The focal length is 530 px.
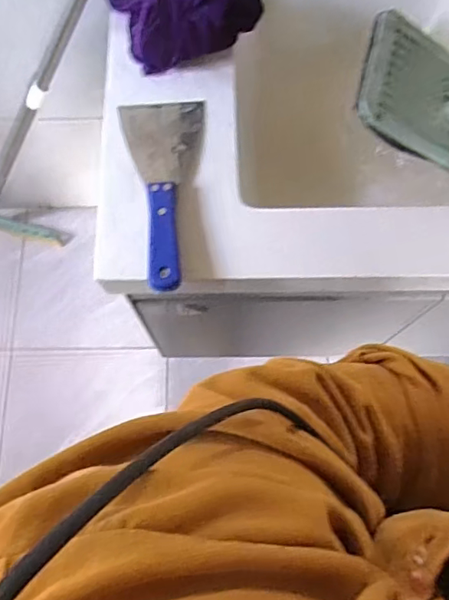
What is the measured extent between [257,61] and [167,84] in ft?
0.455

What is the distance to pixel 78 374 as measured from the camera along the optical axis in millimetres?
1342

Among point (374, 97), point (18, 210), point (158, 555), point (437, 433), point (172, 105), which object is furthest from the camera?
point (18, 210)

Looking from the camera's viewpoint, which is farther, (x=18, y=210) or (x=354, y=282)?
(x=18, y=210)

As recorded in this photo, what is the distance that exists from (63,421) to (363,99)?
1096 millimetres

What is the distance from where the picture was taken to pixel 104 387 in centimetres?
133.9

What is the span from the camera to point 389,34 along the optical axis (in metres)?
0.542

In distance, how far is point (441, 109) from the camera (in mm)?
590

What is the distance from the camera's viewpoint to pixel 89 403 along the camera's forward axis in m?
1.339

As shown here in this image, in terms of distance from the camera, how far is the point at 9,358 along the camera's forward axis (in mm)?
1332

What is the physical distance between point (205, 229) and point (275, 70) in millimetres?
255

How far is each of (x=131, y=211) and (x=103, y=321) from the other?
0.821 meters

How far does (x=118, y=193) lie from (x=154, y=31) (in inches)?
7.29

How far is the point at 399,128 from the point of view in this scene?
22.11 inches

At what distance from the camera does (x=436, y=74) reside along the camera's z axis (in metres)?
0.591

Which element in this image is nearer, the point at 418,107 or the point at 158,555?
the point at 158,555

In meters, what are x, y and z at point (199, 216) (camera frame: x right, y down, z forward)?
(-0.027, -0.089, 0.566)

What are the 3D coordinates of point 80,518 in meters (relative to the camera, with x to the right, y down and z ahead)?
(-0.035, 0.053, 0.131)

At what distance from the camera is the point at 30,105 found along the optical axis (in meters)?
0.969

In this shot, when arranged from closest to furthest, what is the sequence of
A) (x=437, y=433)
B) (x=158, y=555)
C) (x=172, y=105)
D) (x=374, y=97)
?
(x=158, y=555)
(x=437, y=433)
(x=374, y=97)
(x=172, y=105)

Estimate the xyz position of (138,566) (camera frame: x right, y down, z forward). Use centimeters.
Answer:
(-2.1, 6.5, 13.1)

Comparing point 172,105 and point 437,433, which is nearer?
point 437,433

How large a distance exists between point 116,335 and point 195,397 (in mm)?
1104
